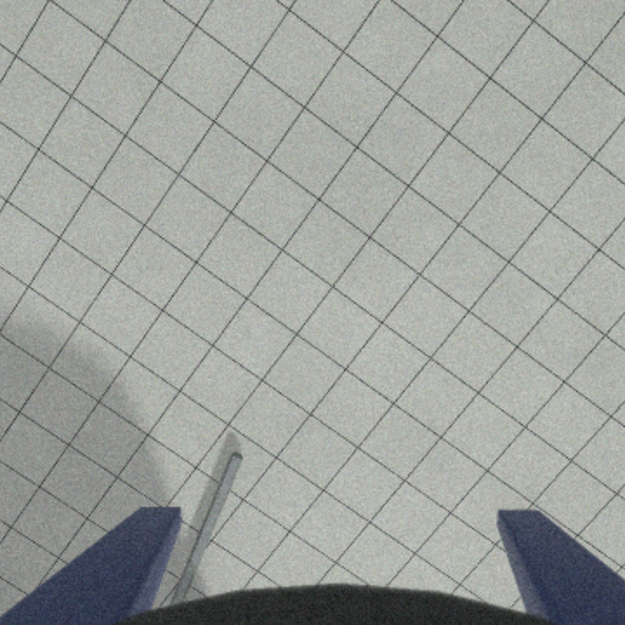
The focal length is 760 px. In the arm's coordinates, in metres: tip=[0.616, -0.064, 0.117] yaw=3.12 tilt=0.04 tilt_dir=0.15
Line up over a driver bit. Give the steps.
Driver bit: pixel (207, 528)
Spot straight below the gripper: (351, 380)
Error right in the image ≈ -0.038 m
Error up in the image ≈ -0.042 m
Image right, in the arm's axes = (cos(yaw), sin(yaw)) = (cos(3.12), sin(3.12)) = (-1.000, 0.022)
Image up, in the arm's axes = (-sin(yaw), cos(yaw)) = (-0.022, -1.000)
Move = error right × image right + error up × image up = -0.038 × (-1.000, 0.022) + (-0.042) × (-0.022, -1.000) = (0.039, 0.041) m
Goal = tip + move = (0.616, -0.064) + (0.039, 0.041) = (0.655, -0.023) m
Length of the move = √(0.039² + 0.041²) = 0.057 m
Lined up already (within 0.02 m)? 0.057 ≥ 0.02, so no
